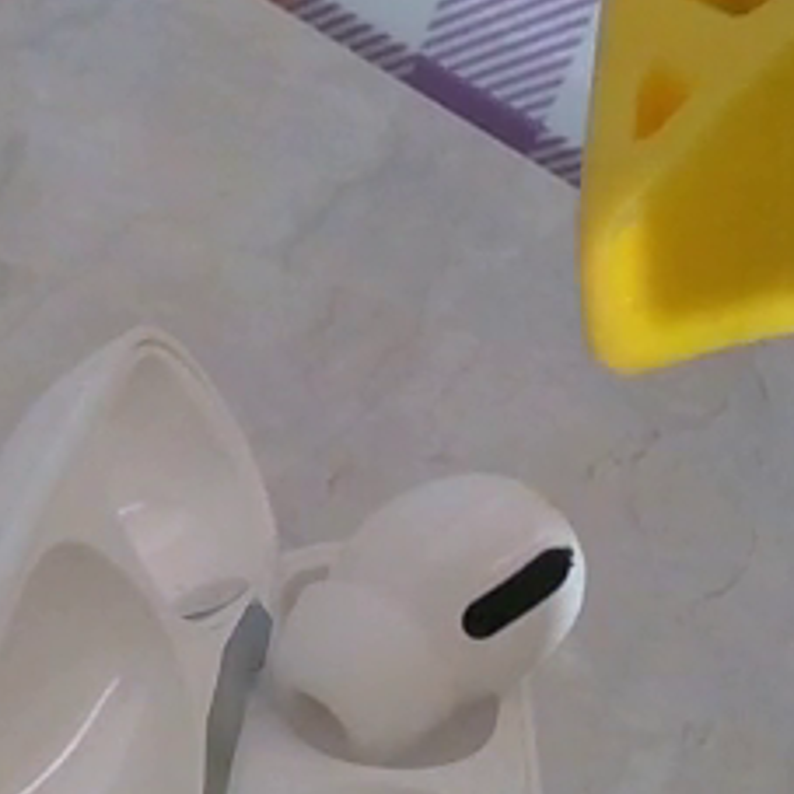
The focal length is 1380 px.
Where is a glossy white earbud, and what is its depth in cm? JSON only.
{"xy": [452, 589], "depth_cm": 8.9}
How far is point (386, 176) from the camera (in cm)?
65.9
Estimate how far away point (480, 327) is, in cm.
58.6
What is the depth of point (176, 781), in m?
0.078
